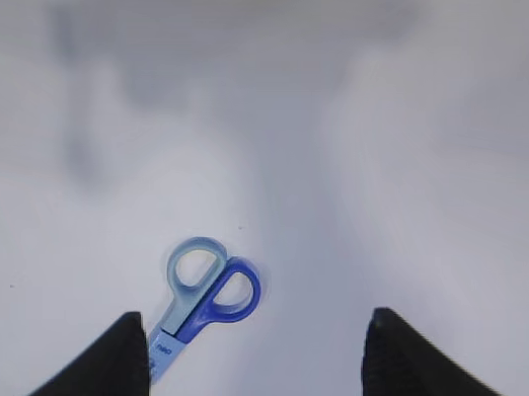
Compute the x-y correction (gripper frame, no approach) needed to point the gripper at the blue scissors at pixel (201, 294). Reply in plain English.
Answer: The in-plane displacement from the gripper axis to the blue scissors at pixel (201, 294) amounts to 2.6 cm left and 7.4 cm down.
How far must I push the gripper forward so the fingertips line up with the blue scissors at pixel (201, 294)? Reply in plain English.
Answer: Moving straight along its axis, the tool tip reaches the level of the blue scissors at pixel (201, 294) after 12.8 cm.
